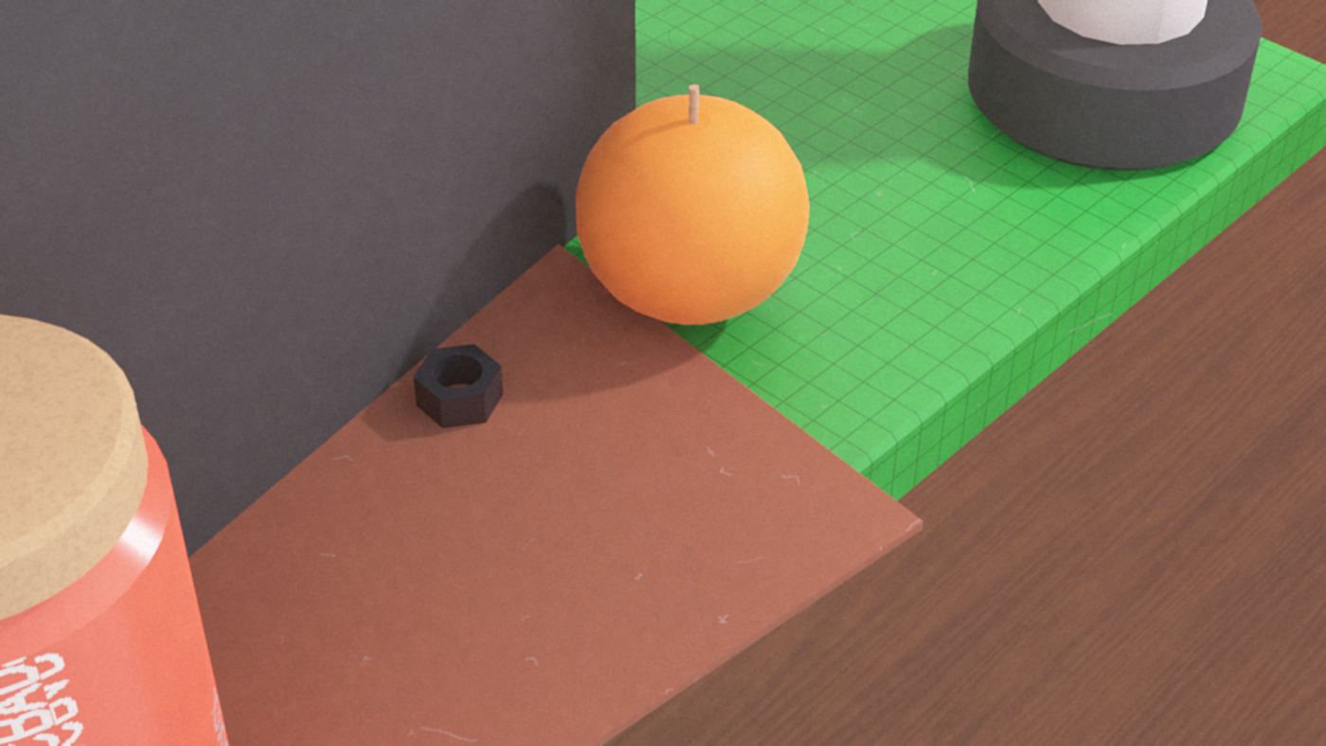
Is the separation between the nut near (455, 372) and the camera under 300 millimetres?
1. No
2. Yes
1

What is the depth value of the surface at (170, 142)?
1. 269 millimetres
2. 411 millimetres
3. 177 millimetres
2

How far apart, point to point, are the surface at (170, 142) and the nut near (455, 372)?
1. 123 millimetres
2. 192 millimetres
1

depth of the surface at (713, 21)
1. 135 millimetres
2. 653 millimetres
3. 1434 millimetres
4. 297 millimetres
2

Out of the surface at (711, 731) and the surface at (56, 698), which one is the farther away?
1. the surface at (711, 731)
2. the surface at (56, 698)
1

